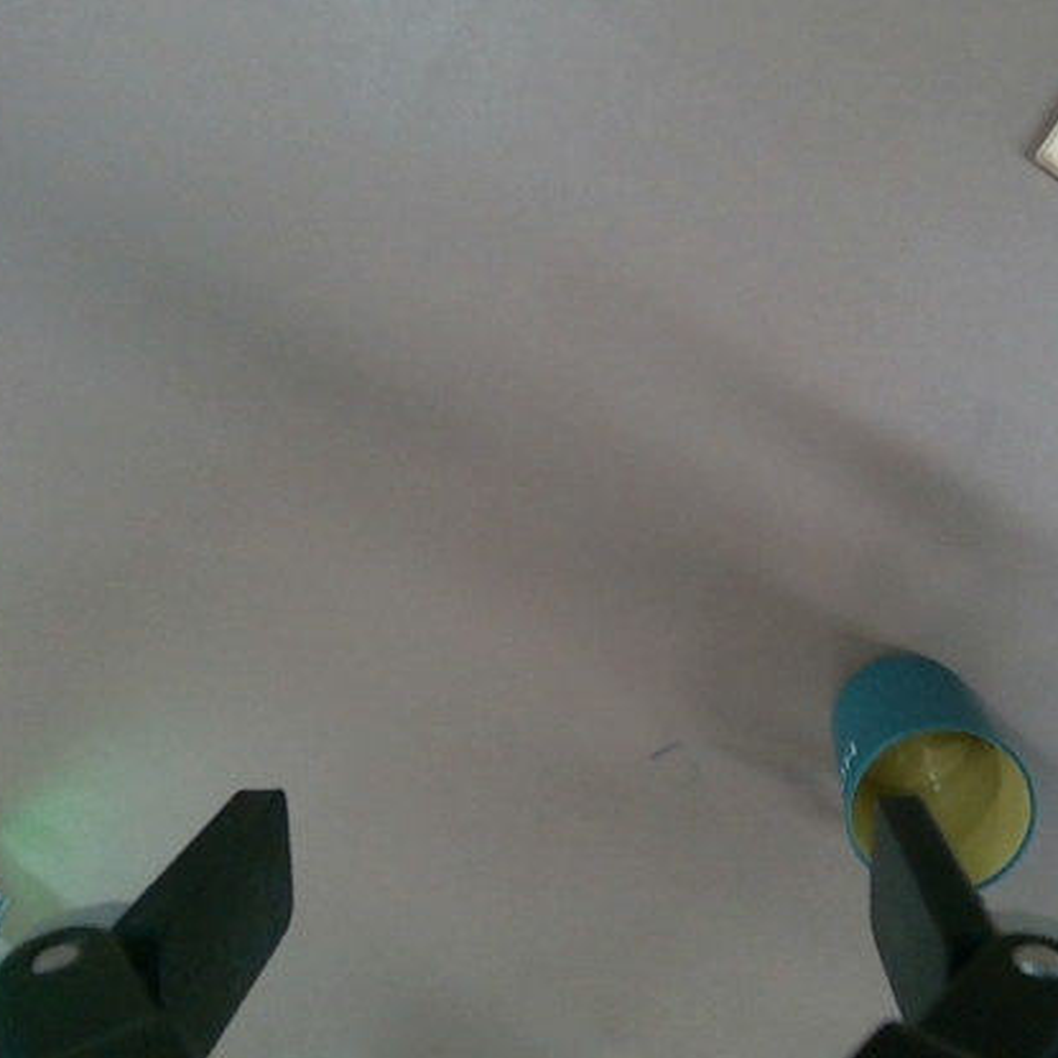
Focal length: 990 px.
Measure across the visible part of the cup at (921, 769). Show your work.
Real size ≈ 8.2 cm
Opposite edges: (840, 769), (1026, 769)
Size in the image = 1026 - 840 = 186 px
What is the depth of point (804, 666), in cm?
52.1
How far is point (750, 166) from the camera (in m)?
0.482
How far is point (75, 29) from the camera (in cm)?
50.0
